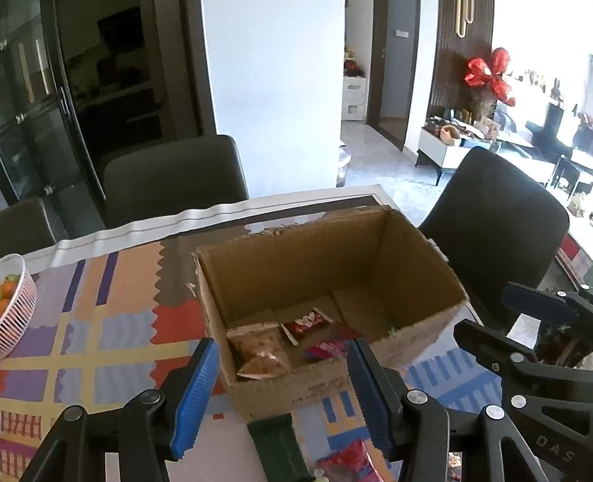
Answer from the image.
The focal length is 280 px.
Which of these is closer to the viewer: the spot at (456, 95) or the cardboard box at (405, 277)?
cardboard box at (405, 277)
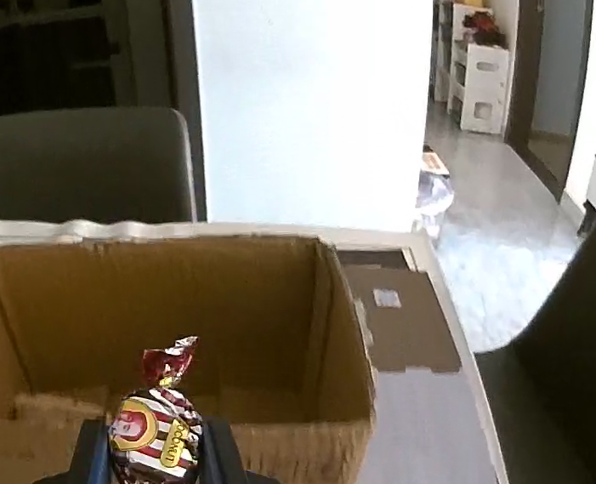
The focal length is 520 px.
Which of these is closer to the viewer: the spot at (435, 423) or the red-and-white striped wrapped candy at (154, 446)?
red-and-white striped wrapped candy at (154, 446)
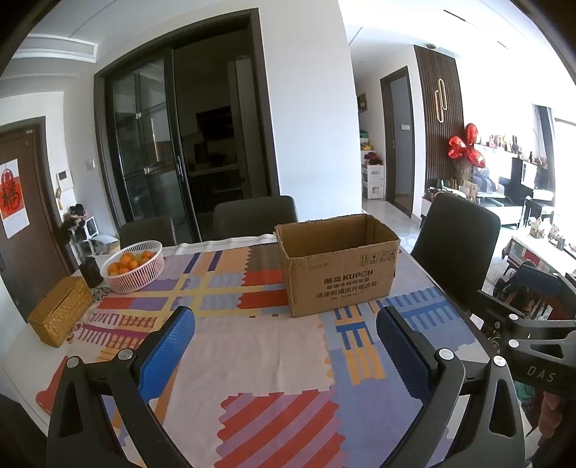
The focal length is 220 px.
Which of these is closer to the viewer: the open brown cardboard box at (338, 266) or the spot at (178, 98)?
open brown cardboard box at (338, 266)
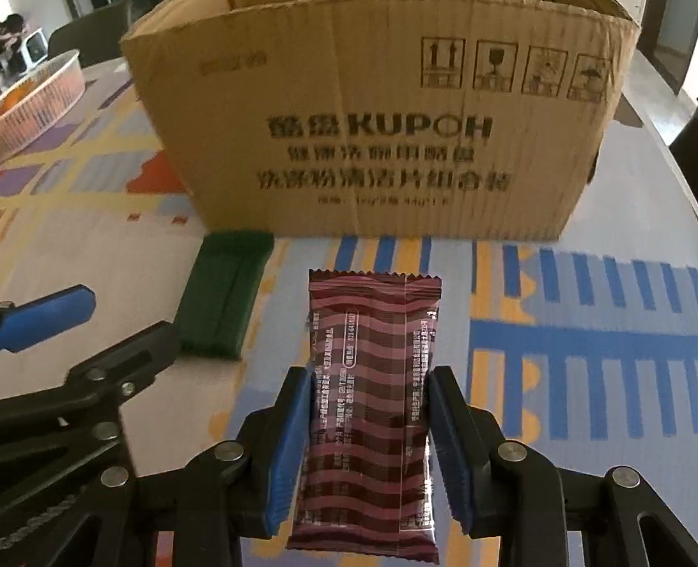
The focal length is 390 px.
Which of these is closer to the viewer: the spot at (500, 224) or the spot at (391, 1)?
spot at (391, 1)
